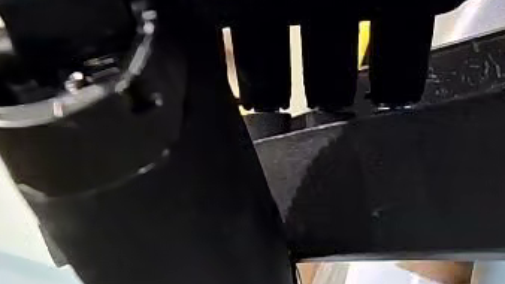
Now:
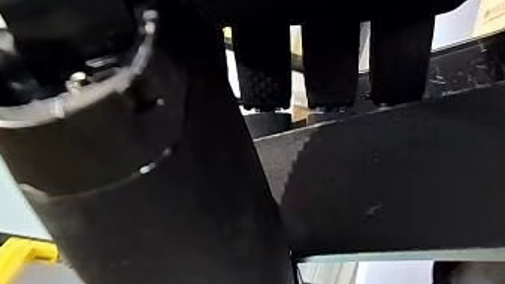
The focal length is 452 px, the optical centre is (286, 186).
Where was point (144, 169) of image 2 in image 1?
on the gripper
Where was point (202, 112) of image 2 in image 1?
on the gripper
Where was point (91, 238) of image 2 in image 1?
on the gripper
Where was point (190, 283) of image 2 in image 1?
on the gripper
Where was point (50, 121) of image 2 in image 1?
on the gripper
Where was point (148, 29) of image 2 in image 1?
on the gripper
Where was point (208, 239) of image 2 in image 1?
on the gripper
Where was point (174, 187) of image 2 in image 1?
on the gripper
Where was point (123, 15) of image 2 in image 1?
on the gripper
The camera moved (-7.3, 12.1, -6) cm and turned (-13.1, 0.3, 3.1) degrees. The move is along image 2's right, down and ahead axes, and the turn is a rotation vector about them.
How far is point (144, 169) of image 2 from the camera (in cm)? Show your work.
Same point in image 1: it moves with the camera, so can't triangulate
Depth by eye ≈ 6.0 cm
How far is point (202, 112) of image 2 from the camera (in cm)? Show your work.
Same point in image 1: it moves with the camera, so can't triangulate
Depth by eye ≈ 6.6 cm
